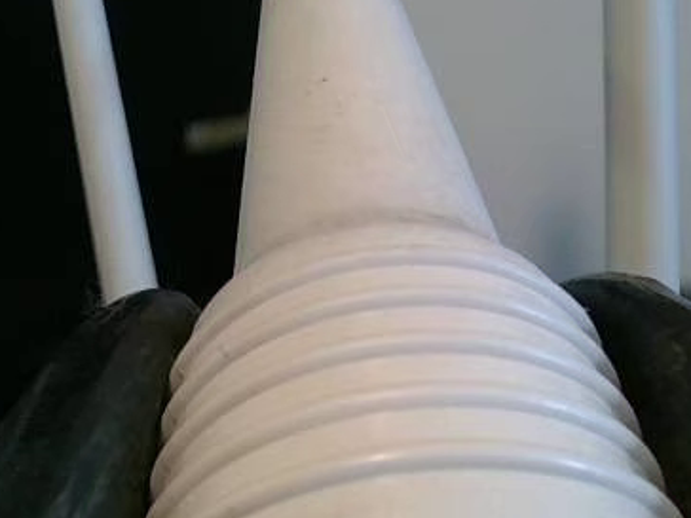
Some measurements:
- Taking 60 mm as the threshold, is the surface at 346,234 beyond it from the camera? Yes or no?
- Yes
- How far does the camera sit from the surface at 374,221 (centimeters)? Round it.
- 8 cm
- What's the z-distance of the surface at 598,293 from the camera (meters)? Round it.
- 0.08 m
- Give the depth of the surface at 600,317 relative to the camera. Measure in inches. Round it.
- 3 in
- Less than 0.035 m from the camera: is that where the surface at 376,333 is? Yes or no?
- No
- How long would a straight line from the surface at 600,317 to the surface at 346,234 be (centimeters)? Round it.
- 3 cm
